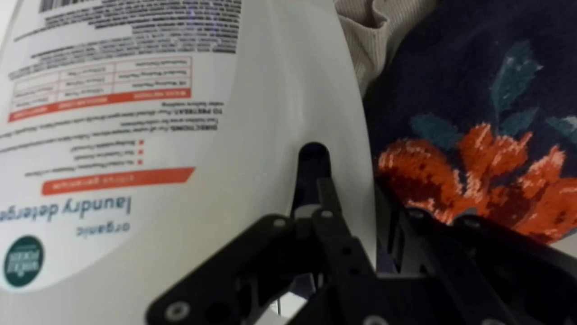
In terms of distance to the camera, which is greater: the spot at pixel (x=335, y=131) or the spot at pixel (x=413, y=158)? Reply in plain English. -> The spot at pixel (x=413, y=158), it's more distant.
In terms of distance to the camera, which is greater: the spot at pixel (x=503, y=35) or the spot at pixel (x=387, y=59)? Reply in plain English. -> The spot at pixel (x=387, y=59), it's more distant.
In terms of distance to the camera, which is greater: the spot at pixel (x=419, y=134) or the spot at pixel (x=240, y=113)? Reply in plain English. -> The spot at pixel (x=419, y=134), it's more distant.
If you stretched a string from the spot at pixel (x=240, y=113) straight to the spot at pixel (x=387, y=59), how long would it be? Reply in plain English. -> Best guess: 6.0 in.
